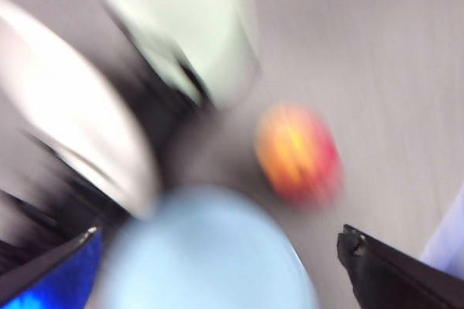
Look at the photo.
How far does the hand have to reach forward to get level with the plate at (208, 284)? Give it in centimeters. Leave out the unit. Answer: 17.8
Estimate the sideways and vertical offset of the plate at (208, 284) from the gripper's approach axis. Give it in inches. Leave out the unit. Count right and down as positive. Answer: -0.5, 6.5
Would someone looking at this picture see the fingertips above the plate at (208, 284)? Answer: yes
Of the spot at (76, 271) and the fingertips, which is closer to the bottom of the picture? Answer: the spot at (76, 271)
